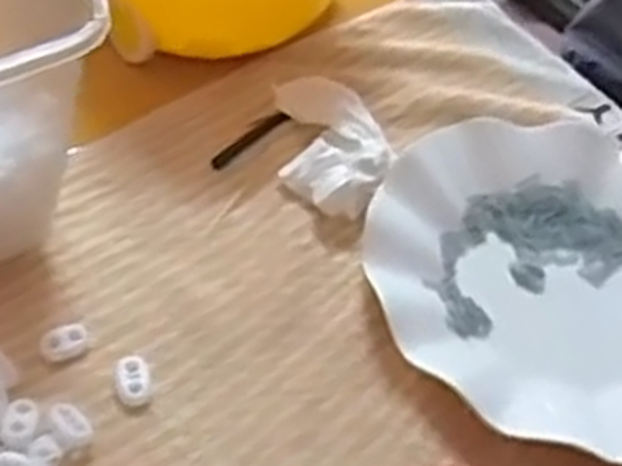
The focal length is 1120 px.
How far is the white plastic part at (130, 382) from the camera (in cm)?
47.6
